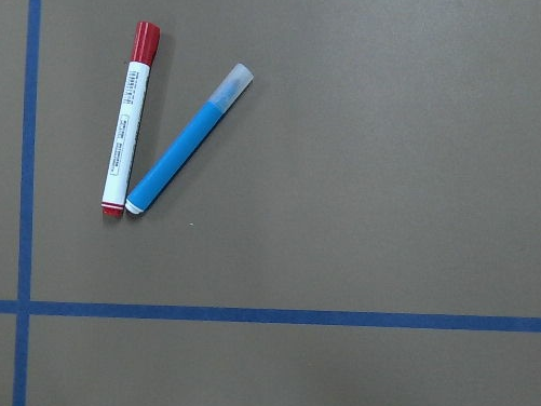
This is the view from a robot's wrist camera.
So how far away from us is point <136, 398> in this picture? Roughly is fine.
about 14in

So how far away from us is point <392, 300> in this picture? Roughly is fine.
about 14in

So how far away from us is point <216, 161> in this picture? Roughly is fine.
about 15in

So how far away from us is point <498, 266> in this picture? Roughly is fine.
about 14in

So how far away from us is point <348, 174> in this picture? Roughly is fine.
about 14in

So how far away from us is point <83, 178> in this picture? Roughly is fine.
about 15in

